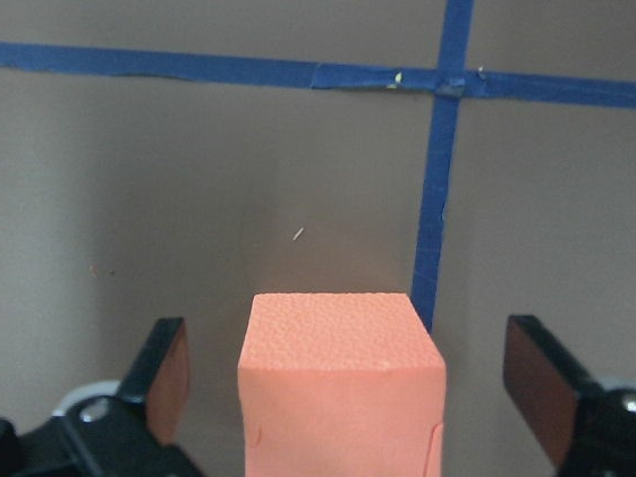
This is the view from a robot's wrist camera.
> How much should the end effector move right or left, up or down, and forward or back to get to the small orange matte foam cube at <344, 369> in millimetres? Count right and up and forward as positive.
0, -7, -9
